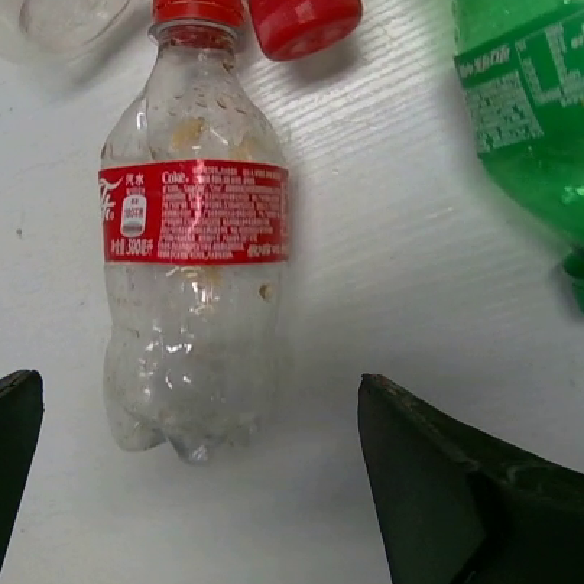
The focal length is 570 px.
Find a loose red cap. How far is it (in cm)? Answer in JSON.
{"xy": [305, 5], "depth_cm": 15.8}
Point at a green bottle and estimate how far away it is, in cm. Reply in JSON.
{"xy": [577, 130], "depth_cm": 14.7}
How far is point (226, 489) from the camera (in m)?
0.248
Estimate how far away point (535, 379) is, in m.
0.205
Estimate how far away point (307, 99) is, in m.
0.202
